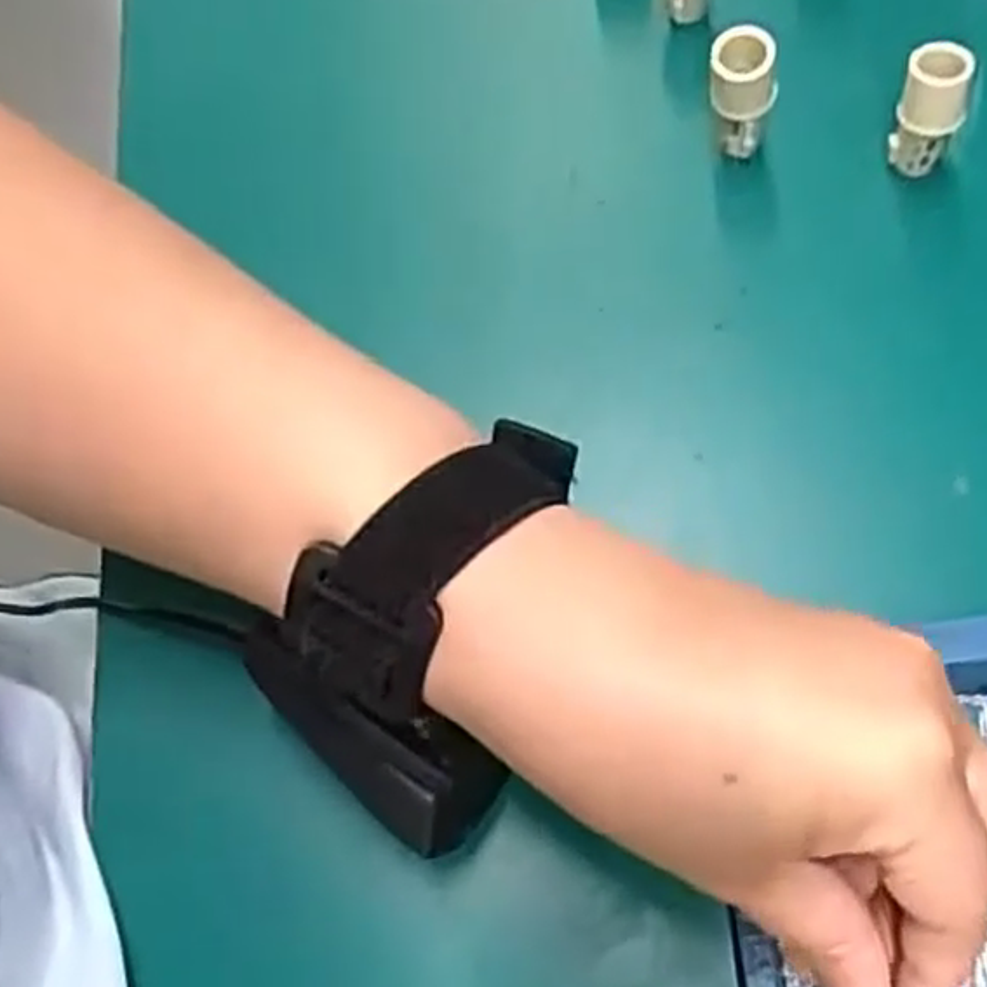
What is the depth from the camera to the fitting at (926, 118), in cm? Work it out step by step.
Opposite edges: (948, 40), (913, 179)
Physical size across the line of sight ≈ 4.4 cm
Size in pixels = sqrt((948 - 913)^2 + (179 - 40)^2) = 143 px
Focal length ≈ 1150 px
Depth = focal length * physical size / size in pixels = 1150 * 4.4 / 143 = 35.4 cm
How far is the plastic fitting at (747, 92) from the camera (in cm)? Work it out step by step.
Opposite edges: (744, 23), (743, 161)
Physical size across the line of sight ≈ 4.3 cm
Size in pixels = sqrt((744 - 743)^2 + (161 - 23)^2) = 138 px
Depth = focal length * physical size / size in pixels = 1150 * 4.3 / 138 = 35.8 cm
